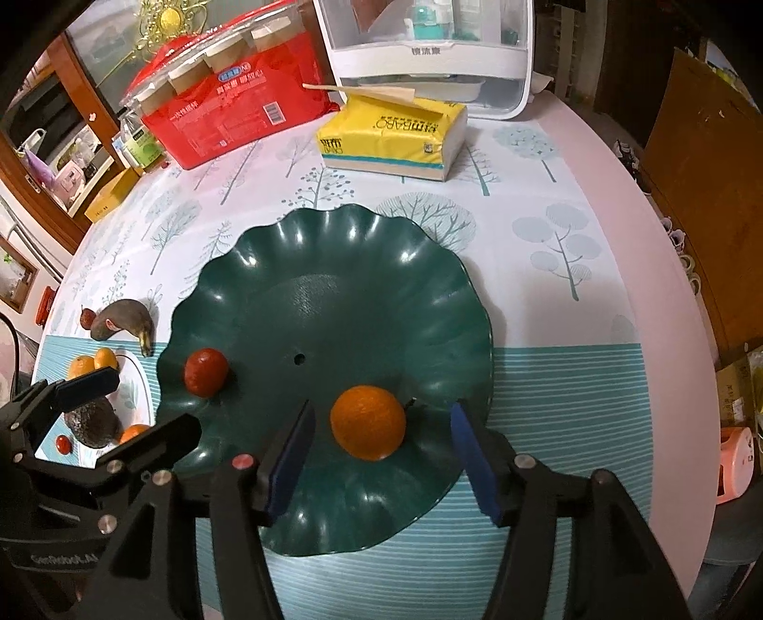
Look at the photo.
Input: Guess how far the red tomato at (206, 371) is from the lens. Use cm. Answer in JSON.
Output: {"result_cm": 16.7}
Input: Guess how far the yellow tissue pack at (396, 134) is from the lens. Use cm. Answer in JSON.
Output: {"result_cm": 21.2}
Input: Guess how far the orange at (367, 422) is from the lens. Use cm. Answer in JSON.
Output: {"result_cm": 12.8}
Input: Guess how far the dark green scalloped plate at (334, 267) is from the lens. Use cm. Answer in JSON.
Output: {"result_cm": 21.0}
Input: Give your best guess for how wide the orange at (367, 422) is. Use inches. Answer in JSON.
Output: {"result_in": 1.5}
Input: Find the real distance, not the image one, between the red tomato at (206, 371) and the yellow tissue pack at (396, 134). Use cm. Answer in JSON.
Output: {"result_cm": 24.0}
